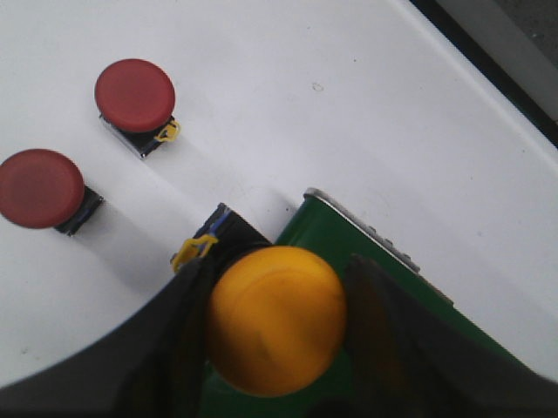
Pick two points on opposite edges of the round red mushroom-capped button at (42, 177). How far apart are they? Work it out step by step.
Physical span ≈ 3.7 cm
Opposite edges: (42, 149), (42, 227)
Span in the image = 227 − 149 = 78 px
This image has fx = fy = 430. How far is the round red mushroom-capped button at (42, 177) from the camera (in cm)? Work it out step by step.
Distance = focal length × physical span ÷ span in the image = 430 × 3.7 ÷ 78 = 20.4 cm
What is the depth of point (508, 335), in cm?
35.3
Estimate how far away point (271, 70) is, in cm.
32.1
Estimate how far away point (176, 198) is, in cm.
29.0
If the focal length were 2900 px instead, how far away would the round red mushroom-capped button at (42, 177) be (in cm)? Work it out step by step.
Distance = focal length × physical span ÷ span in the image = 2900 × 3.7 ÷ 78 = 137.6 cm
